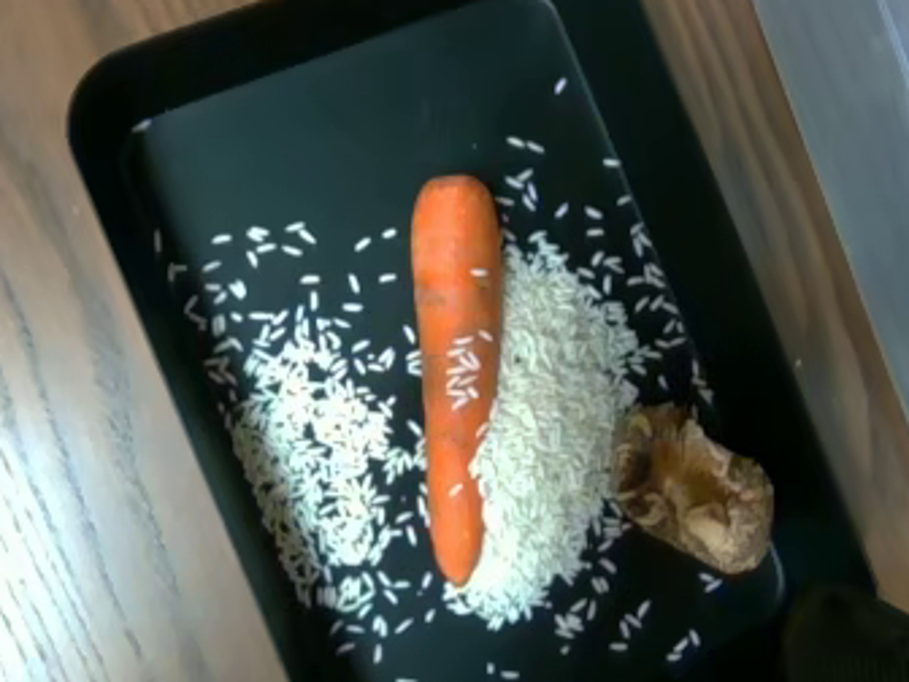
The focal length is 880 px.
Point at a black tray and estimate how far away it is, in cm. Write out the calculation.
Position in the image: (361, 87)
Edges: (213, 484), (748, 270)
Apparent span = sqrt((748 - 213)^2 + (484 - 270)^2) = 576 px
Real span ≈ 19.6 cm
Depth = focal length * real span / apparent span = 880 * 19.6 / 576 = 29.9 cm
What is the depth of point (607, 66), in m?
0.314
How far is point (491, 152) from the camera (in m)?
0.318
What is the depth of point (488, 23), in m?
0.321
